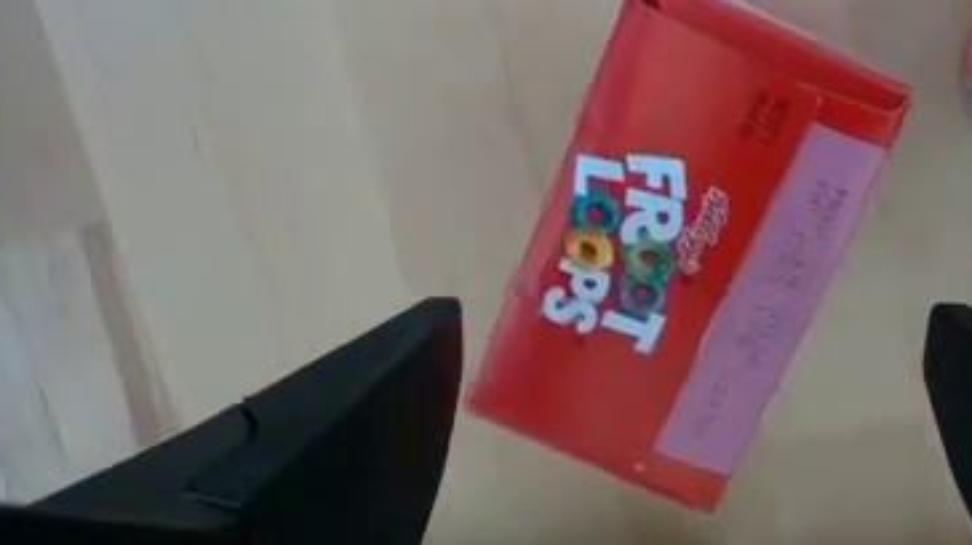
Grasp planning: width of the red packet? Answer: Approx. 1.6 inches.
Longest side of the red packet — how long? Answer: Approx. 2.8 inches.
